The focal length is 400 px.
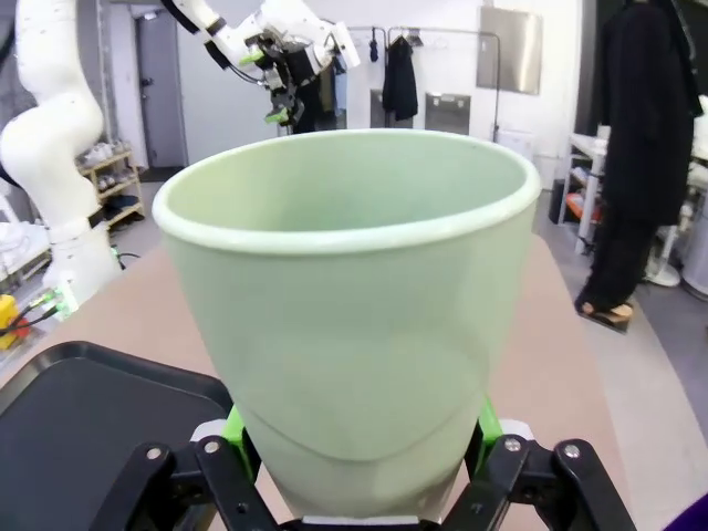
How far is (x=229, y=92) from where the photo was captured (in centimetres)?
356.4

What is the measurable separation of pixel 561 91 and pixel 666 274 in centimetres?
196.0

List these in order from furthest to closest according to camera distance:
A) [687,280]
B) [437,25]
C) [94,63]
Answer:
[437,25] → [94,63] → [687,280]

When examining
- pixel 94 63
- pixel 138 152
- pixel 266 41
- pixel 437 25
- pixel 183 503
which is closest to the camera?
pixel 183 503

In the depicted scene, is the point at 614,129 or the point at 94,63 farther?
the point at 94,63

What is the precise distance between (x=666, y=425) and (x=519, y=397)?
1.464m

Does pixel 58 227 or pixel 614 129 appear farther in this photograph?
pixel 614 129

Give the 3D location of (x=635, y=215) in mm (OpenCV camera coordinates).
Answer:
(1178, -261, 1429)

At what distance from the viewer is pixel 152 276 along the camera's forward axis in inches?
19.25

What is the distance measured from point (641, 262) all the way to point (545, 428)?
177.0 cm

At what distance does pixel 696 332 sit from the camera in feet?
5.414

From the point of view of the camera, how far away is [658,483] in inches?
38.01

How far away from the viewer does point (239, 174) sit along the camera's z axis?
105 millimetres

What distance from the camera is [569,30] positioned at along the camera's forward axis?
9.184ft

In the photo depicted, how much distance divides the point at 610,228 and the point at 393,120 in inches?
92.72

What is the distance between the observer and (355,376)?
0.065 meters

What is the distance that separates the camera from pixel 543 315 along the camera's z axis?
0.409 metres

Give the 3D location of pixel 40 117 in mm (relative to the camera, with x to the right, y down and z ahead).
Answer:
(-478, -236, 429)

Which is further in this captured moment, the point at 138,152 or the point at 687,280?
the point at 138,152

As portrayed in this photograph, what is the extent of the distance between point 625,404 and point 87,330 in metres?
1.722

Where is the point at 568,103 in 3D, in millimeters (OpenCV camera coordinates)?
(1904, -1583, 3115)

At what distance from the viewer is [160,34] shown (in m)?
3.580

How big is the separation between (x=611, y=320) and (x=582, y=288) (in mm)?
361
